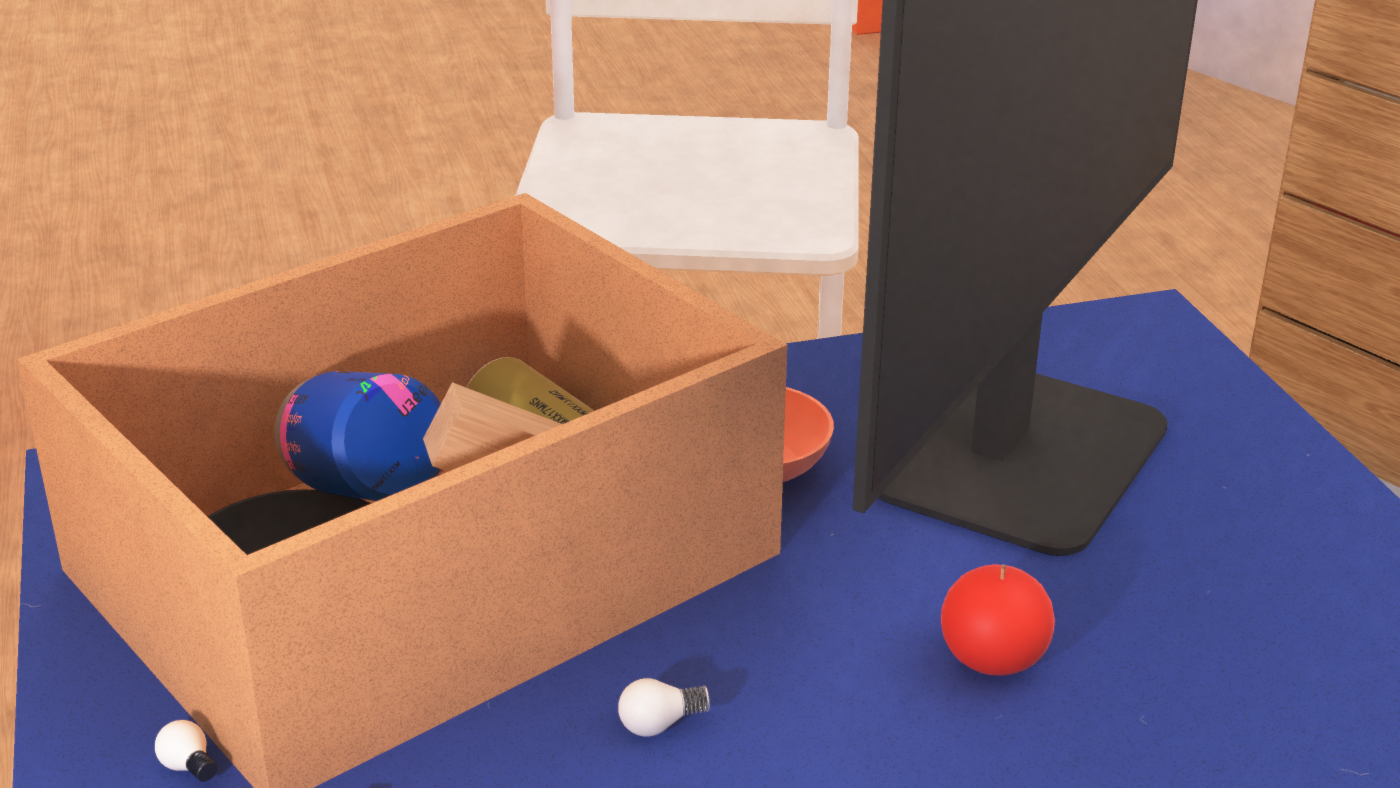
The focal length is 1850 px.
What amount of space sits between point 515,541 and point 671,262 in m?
1.145

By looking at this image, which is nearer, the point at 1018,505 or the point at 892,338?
the point at 892,338

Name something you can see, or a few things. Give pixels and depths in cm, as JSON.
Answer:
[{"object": "jar", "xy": [357, 433], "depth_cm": 120.7}]

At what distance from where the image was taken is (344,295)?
52.35 inches

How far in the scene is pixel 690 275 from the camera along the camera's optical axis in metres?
3.169

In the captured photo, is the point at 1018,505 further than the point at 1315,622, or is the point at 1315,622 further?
the point at 1018,505

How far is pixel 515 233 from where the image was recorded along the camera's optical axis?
140.9 cm

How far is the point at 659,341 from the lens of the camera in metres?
1.314

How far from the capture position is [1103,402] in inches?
57.73

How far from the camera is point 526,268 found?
142.7 centimetres

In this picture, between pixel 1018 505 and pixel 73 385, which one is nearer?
pixel 73 385

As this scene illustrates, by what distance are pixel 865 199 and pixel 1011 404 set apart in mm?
2090

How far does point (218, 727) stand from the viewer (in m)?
1.121

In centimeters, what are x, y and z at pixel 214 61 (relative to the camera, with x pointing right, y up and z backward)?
(-104.8, 71.8, -400.2)

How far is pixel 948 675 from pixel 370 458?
0.402 meters

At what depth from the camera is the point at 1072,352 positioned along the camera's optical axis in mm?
1553

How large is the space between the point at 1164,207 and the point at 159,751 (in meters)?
2.647

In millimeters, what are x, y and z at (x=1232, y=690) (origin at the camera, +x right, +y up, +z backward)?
(341, -190, -1186)
